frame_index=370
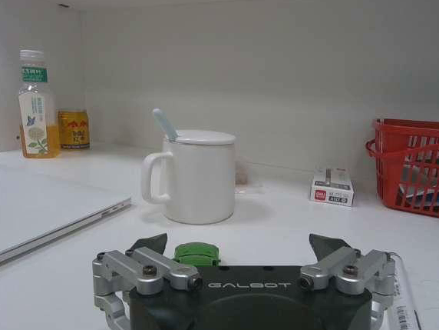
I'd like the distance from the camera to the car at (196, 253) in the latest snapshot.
9.6 inches
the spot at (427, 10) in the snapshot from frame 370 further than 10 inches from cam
Yes
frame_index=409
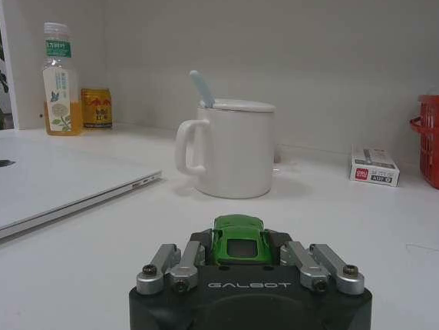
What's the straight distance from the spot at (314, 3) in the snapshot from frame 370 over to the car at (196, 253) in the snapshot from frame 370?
20.1 inches
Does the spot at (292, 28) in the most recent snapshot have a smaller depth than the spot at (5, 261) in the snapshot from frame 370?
No
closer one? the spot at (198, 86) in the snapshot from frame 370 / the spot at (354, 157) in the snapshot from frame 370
The spot at (354, 157) in the snapshot from frame 370
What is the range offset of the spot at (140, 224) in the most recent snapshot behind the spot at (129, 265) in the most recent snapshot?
2.2 inches
